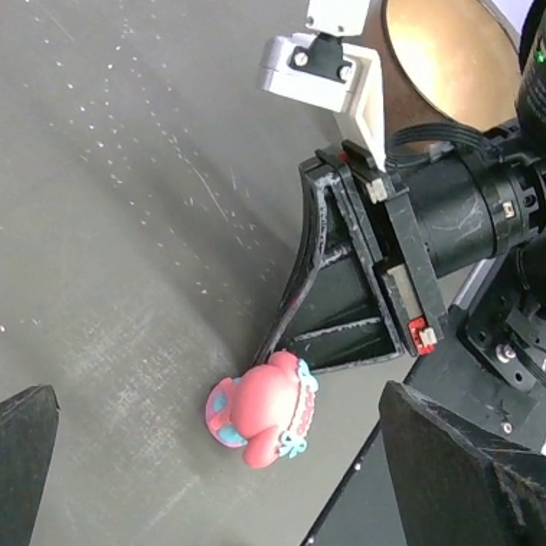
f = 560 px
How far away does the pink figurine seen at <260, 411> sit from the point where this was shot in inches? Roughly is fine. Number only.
10
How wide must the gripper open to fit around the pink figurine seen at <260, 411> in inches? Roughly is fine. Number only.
2
